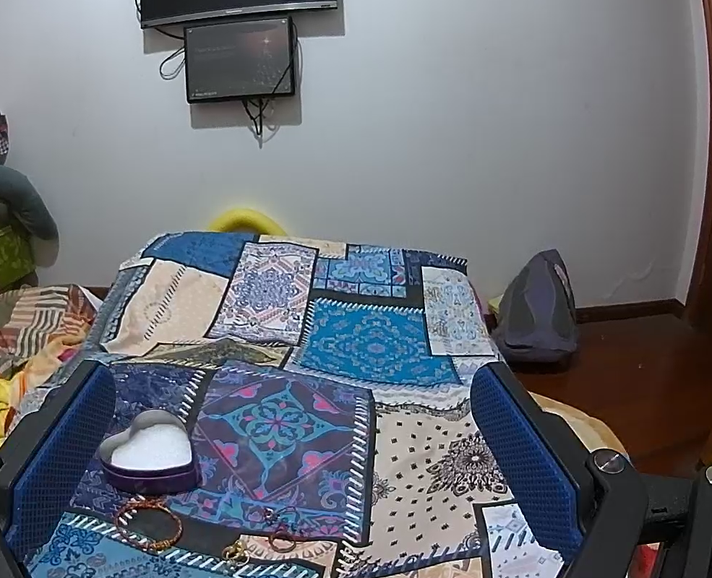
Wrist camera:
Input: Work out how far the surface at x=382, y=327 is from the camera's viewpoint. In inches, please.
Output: About 32.6in.
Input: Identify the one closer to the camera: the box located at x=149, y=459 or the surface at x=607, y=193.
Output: The box located at x=149, y=459 sits closer.
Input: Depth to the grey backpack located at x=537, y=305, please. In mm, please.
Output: It's 1568mm away.
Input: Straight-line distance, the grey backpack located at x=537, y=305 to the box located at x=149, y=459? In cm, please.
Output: About 147.4cm.
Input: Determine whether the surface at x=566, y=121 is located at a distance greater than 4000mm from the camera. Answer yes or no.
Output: no
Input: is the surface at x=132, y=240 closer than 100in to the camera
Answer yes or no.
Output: yes
